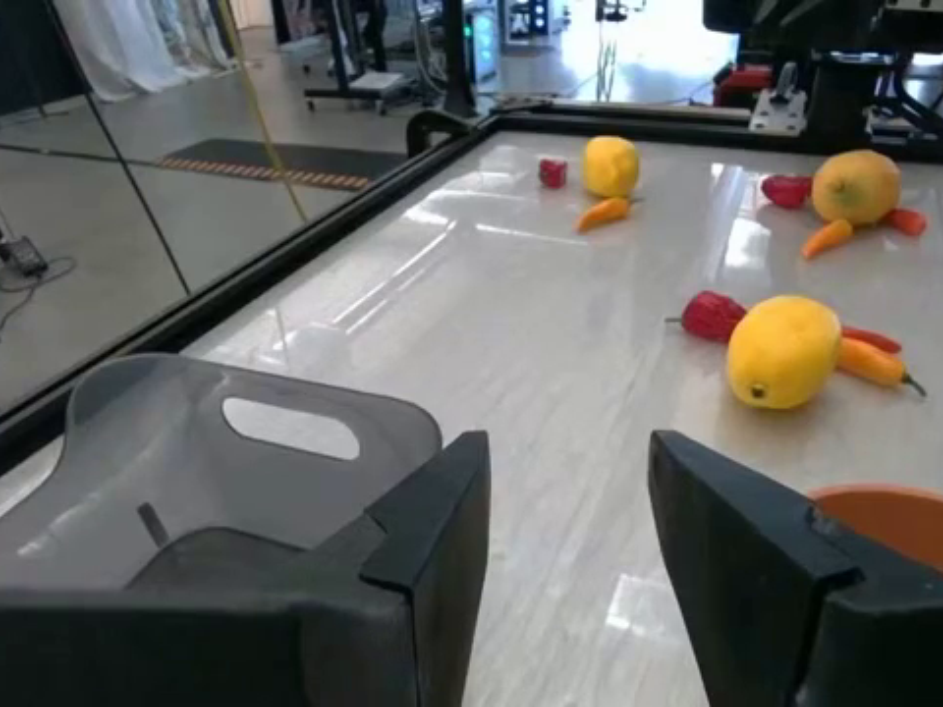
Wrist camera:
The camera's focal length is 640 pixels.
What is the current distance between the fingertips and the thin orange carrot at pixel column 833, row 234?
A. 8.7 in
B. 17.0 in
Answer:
B
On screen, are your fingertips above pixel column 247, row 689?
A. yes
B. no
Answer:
A
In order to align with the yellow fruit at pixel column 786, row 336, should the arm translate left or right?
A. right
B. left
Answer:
A
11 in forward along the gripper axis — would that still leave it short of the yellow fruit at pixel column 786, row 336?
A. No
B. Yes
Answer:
A
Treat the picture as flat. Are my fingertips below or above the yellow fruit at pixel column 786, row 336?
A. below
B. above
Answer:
A
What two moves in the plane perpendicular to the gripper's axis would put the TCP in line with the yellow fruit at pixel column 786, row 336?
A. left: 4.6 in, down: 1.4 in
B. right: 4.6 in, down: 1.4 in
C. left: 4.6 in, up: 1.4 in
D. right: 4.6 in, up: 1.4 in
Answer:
B
